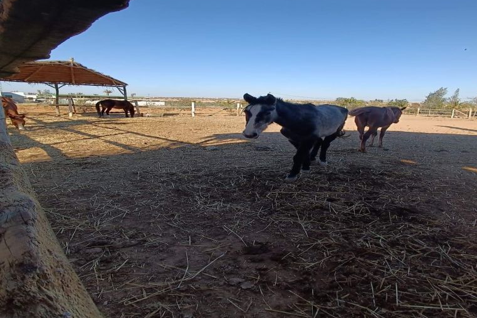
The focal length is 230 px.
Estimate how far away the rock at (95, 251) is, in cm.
244.7
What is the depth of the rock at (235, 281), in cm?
208.2
